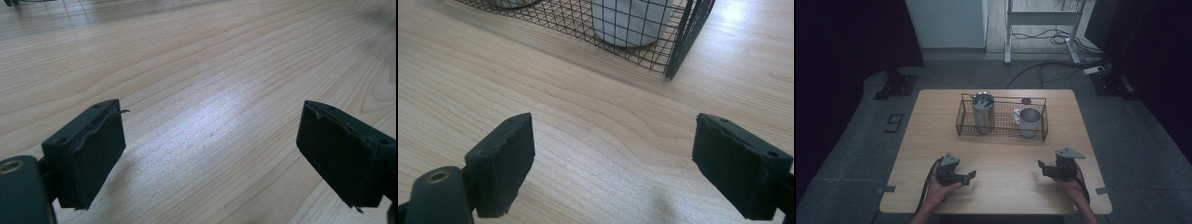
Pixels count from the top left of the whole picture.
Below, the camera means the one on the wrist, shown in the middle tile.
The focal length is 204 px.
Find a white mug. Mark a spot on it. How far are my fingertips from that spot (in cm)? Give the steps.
Where the fingertips would meet: at (611, 123), depth ≈ 11.2 cm
White mug: at (631, 21), depth ≈ 18.8 cm
Ahead = object depth - fingertip depth = 18.8 - 11.2 = 7.6 cm
Right of the fingertips ≈ 2.5 cm
Down from the fingertips ≈ -9.1 cm
Straight-line distance = √(ahead² + right² + down²) = √(7.6² + 2.5² + (-9.1)²) = 12.1 cm
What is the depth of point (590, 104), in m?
0.176
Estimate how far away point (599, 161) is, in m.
0.145
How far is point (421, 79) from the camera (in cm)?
20.5
